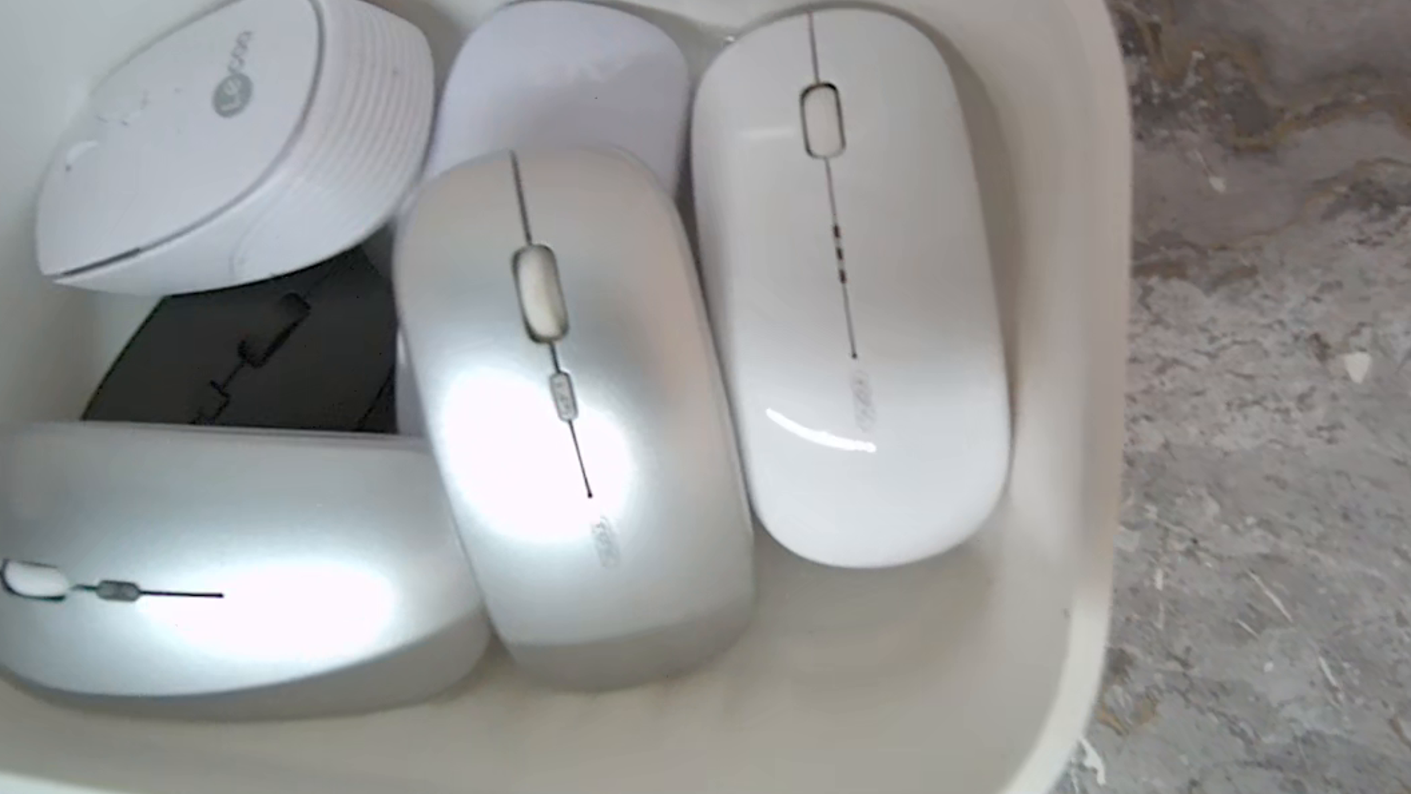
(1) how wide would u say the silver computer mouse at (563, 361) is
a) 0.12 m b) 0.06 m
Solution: b)
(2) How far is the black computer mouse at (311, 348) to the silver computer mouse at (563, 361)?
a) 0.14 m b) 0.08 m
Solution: b)
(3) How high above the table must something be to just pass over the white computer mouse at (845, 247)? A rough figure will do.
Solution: 0.03 m
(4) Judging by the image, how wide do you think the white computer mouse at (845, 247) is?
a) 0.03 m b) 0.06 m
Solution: b)
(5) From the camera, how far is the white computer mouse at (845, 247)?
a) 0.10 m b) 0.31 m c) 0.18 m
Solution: c)
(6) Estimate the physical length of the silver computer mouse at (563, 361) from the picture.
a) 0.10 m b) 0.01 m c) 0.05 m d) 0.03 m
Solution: a)
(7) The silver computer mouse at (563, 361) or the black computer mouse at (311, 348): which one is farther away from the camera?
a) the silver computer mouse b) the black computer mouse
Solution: b)
